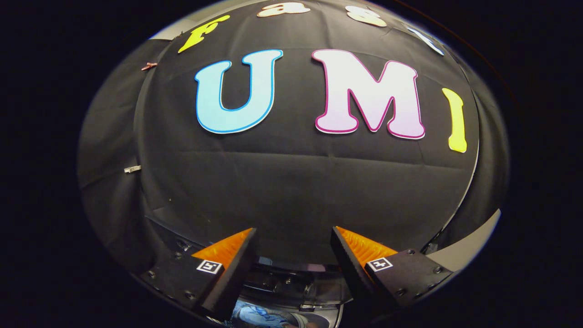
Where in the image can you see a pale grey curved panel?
(469, 241)

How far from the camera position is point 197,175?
1.477ft

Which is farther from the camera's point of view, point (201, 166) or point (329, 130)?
point (201, 166)

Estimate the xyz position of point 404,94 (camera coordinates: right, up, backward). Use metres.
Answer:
(0.320, 0.258, -0.297)

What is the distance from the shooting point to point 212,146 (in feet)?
1.357

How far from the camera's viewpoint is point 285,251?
494 mm

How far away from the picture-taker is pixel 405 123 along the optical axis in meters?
0.325

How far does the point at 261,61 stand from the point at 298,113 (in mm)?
236

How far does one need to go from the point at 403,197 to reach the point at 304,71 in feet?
1.736

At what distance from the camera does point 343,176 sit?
0.393 meters

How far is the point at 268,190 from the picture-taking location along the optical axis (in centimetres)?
42.9

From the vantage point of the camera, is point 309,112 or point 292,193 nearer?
point 309,112

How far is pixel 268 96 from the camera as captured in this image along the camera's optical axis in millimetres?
355

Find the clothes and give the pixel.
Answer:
(255, 314)

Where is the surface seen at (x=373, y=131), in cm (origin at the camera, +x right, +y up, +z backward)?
(20.6, 11.8, -34.9)

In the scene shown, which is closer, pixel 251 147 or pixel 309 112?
pixel 309 112

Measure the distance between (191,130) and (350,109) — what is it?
50.7 centimetres

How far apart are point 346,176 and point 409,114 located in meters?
0.295

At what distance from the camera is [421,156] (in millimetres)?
341

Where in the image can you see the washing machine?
(291, 284)
